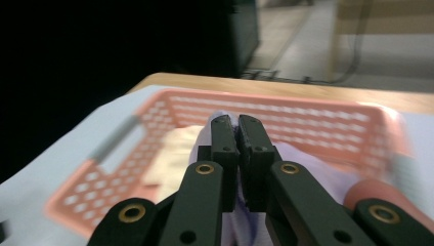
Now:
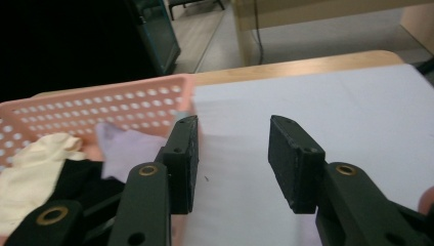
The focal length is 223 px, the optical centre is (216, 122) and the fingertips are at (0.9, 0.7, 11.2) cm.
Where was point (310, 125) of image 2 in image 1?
out of view
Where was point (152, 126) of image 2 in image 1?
[305, 143]
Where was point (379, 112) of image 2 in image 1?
out of view
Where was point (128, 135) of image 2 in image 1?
[281, 147]
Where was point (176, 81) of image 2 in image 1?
[366, 111]
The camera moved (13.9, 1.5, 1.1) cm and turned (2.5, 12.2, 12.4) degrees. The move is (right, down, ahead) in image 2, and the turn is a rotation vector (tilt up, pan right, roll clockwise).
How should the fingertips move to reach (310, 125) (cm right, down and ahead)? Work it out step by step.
Same point in image 1: out of view, so can't triangulate
Depth by eye ≈ 25.3 cm
Right of the camera = (x − centre x) × depth ÷ focal length = (310 − 216) × 25.3 ÷ 223 = 10.7 cm
Down from the camera = (y − centre y) × depth ÷ focal length = (125 − 122) × 25.3 ÷ 223 = 0.3 cm
From the fingertips = (right, down, depth) − fingertips = (10.7, 0.3, 25.3) − (0.9, 0.7, 11.2) = (9.8, -0.4, 14.1) cm
Between the fingers? no
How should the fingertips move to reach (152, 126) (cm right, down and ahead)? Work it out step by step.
Same point in image 1: (305, 143)
Lens distortion: small
With the camera's turn undone = (305, 143) rotated by (-2.5, -12.2, -12.4) degrees = (257, 138)
Shift in x = 257 − 152 = 105 px
Pixels from centre = 257 − 216 = 41 px
Depth = (focal length × move right − pixels from centre × move ahead) ÷ shift = (223 × 13.9 − 41 × 1.1) ÷ 105 = (3099.7 − 45.1) ÷ 105 = 3054.6 ÷ 105 = 29.1 cm
Right of the camera = (x − centre x) × depth ÷ focal length = (152 − 216) × 29.1 ÷ 223 = -8.4 cm
Down from the camera = (y − centre y) × depth ÷ focal length = (126 − 122) × 29.1 ÷ 223 = 0.5 cm
From the fingertips = (right, down, depth) − fingertips = (-8.4, 0.5, 29.1) − (0.9, 0.7, 11.2) = (-9.3, -0.2, 17.9) cm
Between the fingers? no
